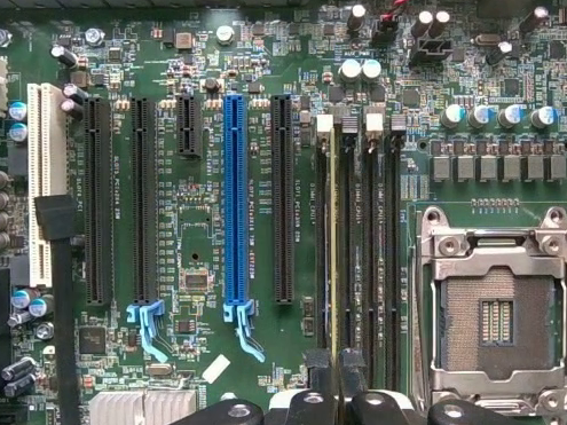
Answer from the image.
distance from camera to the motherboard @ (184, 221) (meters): 0.205
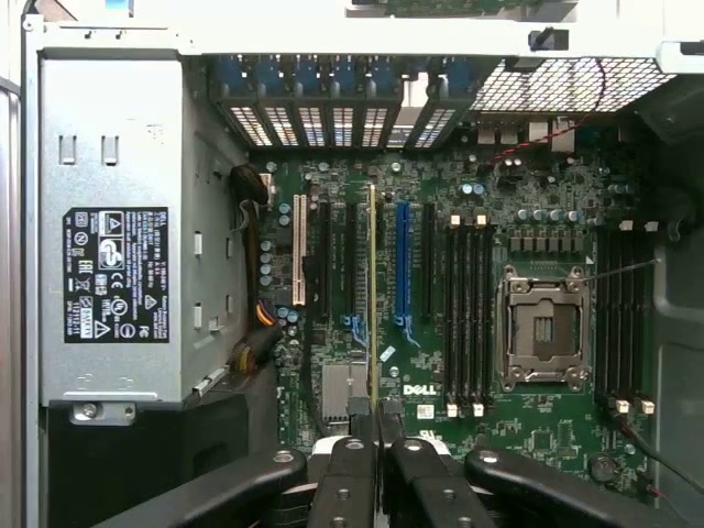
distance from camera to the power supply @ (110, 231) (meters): 0.203
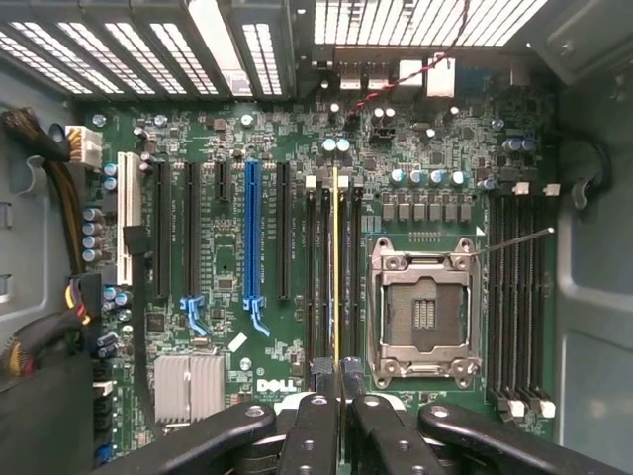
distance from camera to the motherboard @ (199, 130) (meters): 0.263
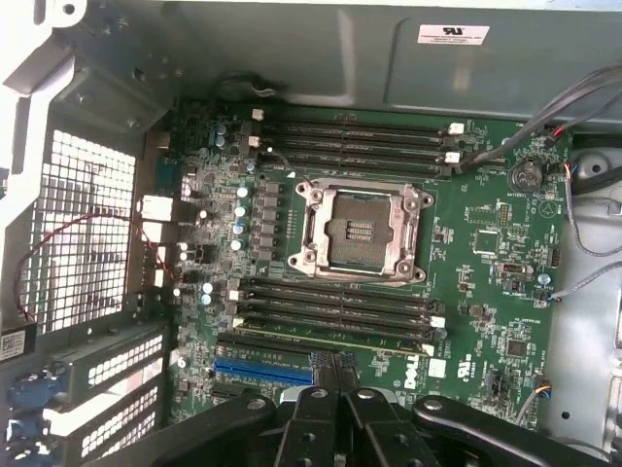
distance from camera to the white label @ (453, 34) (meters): 0.178
